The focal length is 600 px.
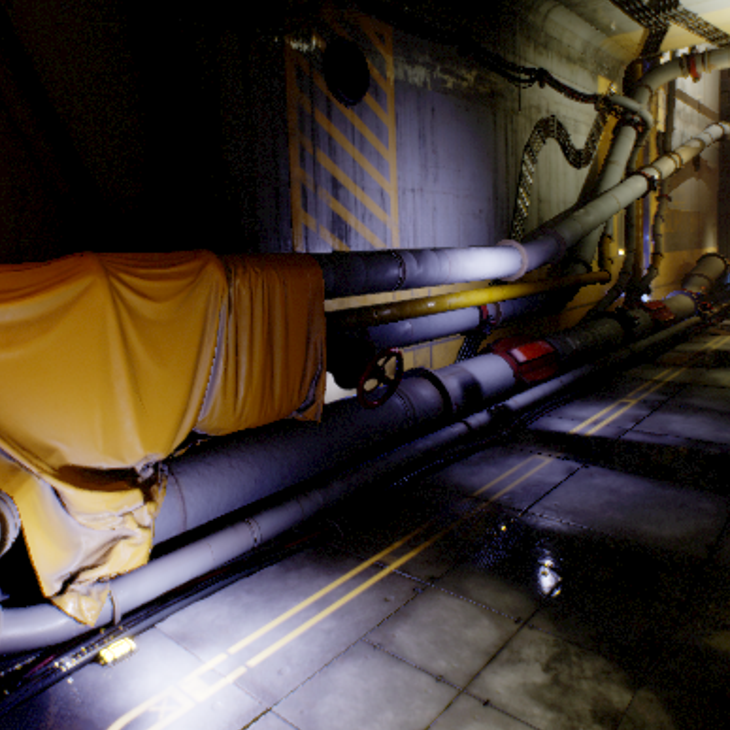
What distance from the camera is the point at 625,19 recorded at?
12.0m

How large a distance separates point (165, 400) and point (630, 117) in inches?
534

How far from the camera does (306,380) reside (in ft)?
19.5

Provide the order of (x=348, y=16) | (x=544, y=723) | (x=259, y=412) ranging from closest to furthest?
(x=544, y=723) < (x=259, y=412) < (x=348, y=16)

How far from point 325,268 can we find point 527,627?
3.54 meters

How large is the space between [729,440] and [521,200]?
5823 millimetres

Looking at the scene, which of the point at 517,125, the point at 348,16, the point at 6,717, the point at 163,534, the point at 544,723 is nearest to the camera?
the point at 544,723

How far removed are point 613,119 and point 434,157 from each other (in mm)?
8291

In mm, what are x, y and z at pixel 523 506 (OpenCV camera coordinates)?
(1494, 1287, 5840)

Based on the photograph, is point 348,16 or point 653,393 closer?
point 348,16

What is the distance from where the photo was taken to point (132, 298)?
444cm

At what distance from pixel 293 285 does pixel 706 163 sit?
23.1 metres

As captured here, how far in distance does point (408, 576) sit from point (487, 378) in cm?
424

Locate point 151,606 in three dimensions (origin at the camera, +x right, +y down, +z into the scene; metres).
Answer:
(-1.45, 1.62, 4.40)

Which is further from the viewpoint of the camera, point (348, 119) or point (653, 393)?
point (653, 393)

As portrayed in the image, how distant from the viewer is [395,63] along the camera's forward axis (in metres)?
8.23

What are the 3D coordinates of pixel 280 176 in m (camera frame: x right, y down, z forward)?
(-1.00, -2.25, 6.92)

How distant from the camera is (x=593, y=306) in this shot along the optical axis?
576 inches

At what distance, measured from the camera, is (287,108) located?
6882mm

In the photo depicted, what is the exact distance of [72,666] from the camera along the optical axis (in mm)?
3879

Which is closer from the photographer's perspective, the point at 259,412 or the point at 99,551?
the point at 99,551

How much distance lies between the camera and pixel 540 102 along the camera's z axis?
38.4ft

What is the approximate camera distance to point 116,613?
4.17 metres
